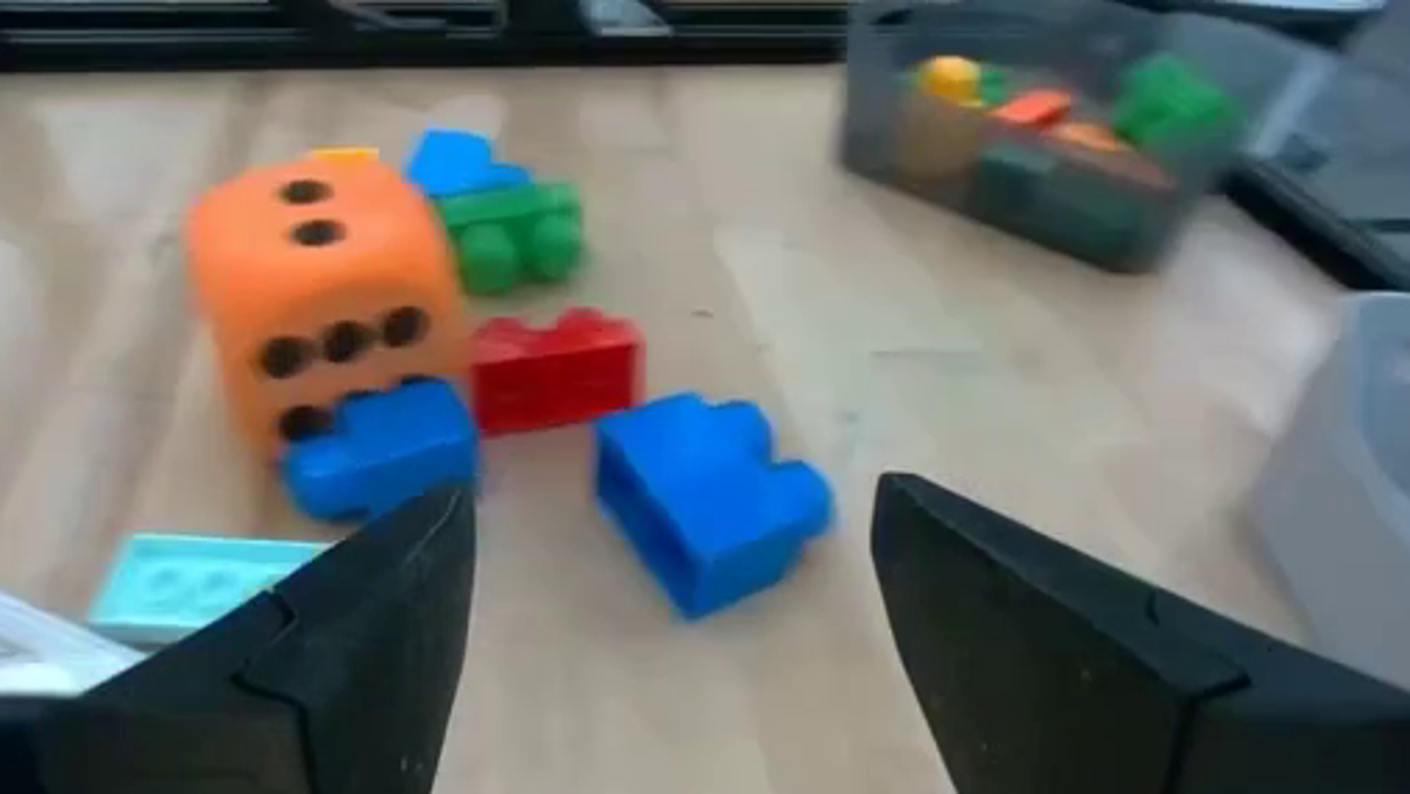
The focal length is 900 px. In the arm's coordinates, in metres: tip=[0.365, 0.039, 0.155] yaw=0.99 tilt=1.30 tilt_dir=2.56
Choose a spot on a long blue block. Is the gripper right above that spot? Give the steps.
Long blue block: at (179, 583)
Spot straight below the gripper: below the picture
Offset right in the picture ≈ -0.129 m
Offset up in the picture ≈ 0.097 m
Picture right, in the arm's axes = (cos(yaw), sin(yaw)) = (cos(0.99), sin(0.99)) = (0.549, 0.836)
Picture up, in the arm's axes = (-sin(yaw), cos(yaw)) = (-0.836, 0.549)
Move = offset right × picture right + offset up × picture up = -0.129 × (0.549, 0.836) + 0.097 × (-0.836, 0.549) = (-0.152, -0.055) m
Target = tip + move = (0.365, 0.039) + (-0.152, -0.055) = (0.213, -0.016) m
Length of the move = √((-0.152)² + (-0.055)²) = 0.162 m
Lined up (within 0.02 m)? 0.162 ≥ 0.02, so no
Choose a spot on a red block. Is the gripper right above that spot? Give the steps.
Red block: at (558, 377)
Spot straight below the gripper: below the picture
Offset right in the picture ≈ -0.018 m
Offset up in the picture ≈ 0.184 m
Picture right, in the arm's axes = (cos(yaw), sin(yaw)) = (cos(0.99), sin(0.99)) = (0.549, 0.836)
Picture up, in the arm's axes = (-sin(yaw), cos(yaw)) = (-0.836, 0.549)
Move = offset right × picture right + offset up × picture up = -0.018 × (0.549, 0.836) + 0.184 × (-0.836, 0.549) = (-0.164, 0.086) m
Target = tip + move = (0.365, 0.039) + (-0.164, 0.086) = (0.201, 0.125) m
Length of the move = √((-0.164)² + 0.086²) = 0.185 m
Lined up (within 0.02 m)? 0.185 ≥ 0.02, so no
